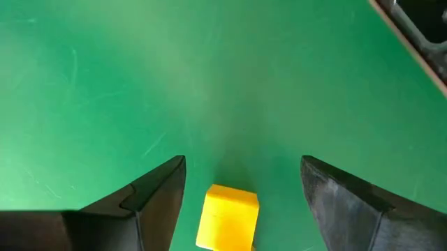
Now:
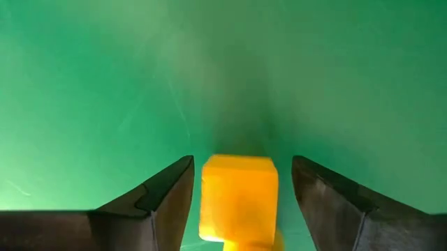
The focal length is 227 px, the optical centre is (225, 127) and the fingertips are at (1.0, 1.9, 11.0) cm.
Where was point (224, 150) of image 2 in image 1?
[222, 183]
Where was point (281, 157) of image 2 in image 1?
[264, 192]
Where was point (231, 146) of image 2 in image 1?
[228, 181]
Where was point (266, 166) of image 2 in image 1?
[252, 198]
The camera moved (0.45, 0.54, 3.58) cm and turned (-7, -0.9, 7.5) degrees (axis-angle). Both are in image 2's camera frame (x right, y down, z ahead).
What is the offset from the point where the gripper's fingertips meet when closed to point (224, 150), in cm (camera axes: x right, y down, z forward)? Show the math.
In image 1: (222, 183)
Lens distortion: small
Without the rotation = (222, 183) rotated by (7, 0.9, -7.5) degrees = (231, 154)
Shift in x = 231 - 224 = 7 px, too small to triangulate
Depth ~ 11.3 cm
Right of the camera = (x - centre x) * depth / focal length = (224 - 225) * 11.3 / 227 = 0.0 cm
Down from the camera = (y - centre y) * depth / focal length = (150 - 127) * 11.3 / 227 = 1.1 cm
From the fingertips = (right, down, depth) - fingertips = (0.0, 1.1, 11.3) - (1.0, 1.9, 11.0) = (-1.0, -0.8, 0.3) cm
Between the fingers? maybe
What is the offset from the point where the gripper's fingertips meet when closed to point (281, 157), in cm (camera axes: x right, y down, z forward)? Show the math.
In image 1: (264, 192)
Lens distortion: small
Without the rotation = (264, 192) rotated by (7, 0.9, -7.5) degrees = (273, 157)
Shift in x = 273 - 281 = -8 px, too small to triangulate
Depth ~ 11.0 cm
Right of the camera = (x - centre x) * depth / focal length = (281 - 225) * 11.0 / 227 = 2.7 cm
Down from the camera = (y - centre y) * depth / focal length = (157 - 127) * 11.0 / 227 = 1.5 cm
From the fingertips = (right, down, depth) - fingertips = (2.7, 1.5, 11.0) - (1.0, 1.9, 11.0) = (1.7, -0.4, 0.0) cm
Between the fingers? yes
